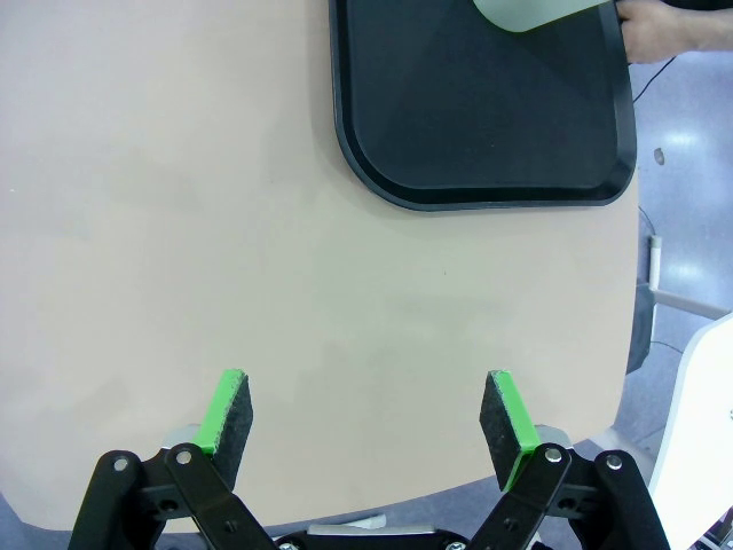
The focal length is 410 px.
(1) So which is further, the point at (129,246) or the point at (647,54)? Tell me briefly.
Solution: The point at (647,54) is more distant.
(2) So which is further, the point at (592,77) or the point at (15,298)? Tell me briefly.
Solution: The point at (592,77) is more distant.
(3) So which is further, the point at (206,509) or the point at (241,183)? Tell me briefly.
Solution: The point at (241,183) is more distant.
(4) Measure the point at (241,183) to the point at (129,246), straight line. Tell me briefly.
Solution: Best guess: 82 mm.
